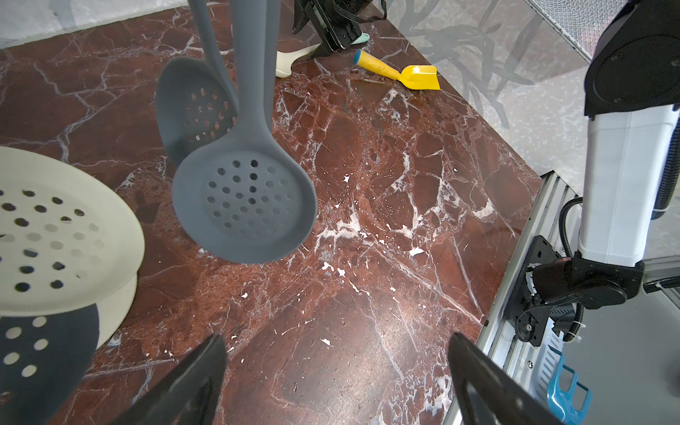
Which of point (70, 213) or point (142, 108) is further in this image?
point (142, 108)

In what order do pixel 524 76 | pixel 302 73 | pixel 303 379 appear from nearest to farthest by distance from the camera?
pixel 303 379 < pixel 302 73 < pixel 524 76

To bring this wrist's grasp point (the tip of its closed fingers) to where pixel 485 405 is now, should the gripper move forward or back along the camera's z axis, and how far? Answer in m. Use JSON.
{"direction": "back", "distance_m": 0.022}

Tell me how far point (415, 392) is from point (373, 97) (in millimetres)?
468

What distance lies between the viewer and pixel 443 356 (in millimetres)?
341

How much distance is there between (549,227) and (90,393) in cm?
75.5

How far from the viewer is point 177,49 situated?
374 millimetres

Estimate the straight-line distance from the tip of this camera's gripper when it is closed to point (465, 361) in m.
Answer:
0.045

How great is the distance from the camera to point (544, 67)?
1.652 feet

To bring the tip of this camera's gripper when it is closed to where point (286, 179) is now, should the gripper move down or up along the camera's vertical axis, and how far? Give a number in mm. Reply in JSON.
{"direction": "up", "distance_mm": 72}

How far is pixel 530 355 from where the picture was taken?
1.257 feet

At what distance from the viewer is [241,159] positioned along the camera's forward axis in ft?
0.539

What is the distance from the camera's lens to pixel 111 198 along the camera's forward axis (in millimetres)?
182

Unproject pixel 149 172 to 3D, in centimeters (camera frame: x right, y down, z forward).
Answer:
(-23.9, -4.6, 30.1)

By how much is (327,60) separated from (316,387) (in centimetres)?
51.3

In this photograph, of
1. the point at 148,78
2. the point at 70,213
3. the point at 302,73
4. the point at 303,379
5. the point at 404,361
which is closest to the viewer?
the point at 70,213

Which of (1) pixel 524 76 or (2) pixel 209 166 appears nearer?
(2) pixel 209 166

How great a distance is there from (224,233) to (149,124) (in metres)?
0.235

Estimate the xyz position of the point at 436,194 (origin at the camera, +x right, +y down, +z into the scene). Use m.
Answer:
(0.181, -0.028, 0.444)

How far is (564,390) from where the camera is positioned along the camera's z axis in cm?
35.4

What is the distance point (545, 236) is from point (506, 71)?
1.175ft

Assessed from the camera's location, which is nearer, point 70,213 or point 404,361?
point 70,213

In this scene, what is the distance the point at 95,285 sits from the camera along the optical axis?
0.491ft

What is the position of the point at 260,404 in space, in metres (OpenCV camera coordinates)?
(-0.084, 0.195, 0.257)

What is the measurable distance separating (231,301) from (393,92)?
1.550 ft

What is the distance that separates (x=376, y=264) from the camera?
35.6cm

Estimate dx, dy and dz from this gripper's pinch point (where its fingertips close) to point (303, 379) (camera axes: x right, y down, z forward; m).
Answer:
(-0.041, 0.133, 0.182)
